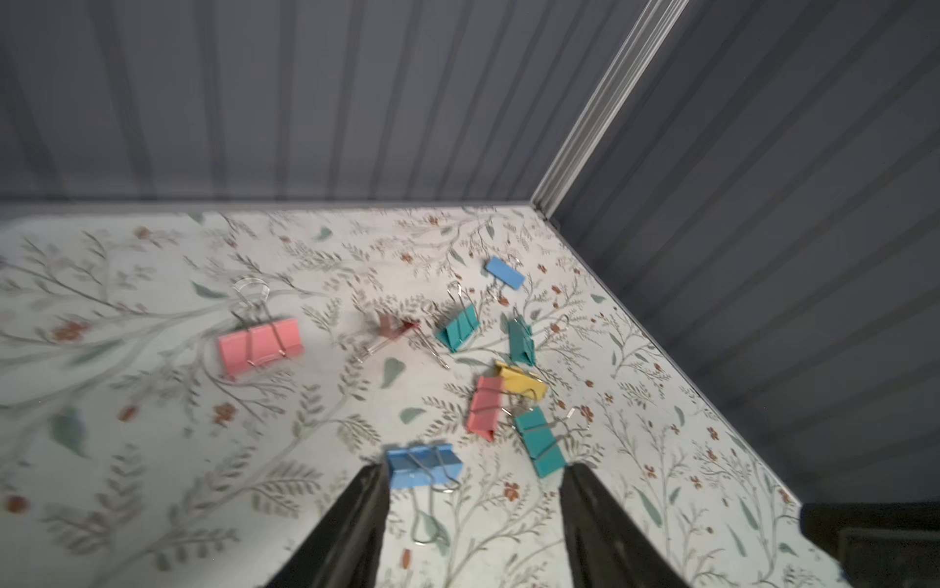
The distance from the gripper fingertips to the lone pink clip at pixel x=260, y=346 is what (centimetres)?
21.2 centimetres
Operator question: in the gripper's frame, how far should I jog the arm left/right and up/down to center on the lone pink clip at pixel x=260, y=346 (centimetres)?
left: 15.3 centimetres, down: 5.3 centimetres
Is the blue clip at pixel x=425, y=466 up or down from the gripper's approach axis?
down
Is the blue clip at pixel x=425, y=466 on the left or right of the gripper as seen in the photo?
left
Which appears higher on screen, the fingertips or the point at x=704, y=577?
the fingertips
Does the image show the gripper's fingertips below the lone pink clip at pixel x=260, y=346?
yes
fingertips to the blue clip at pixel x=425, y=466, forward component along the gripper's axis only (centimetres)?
9.3 centimetres
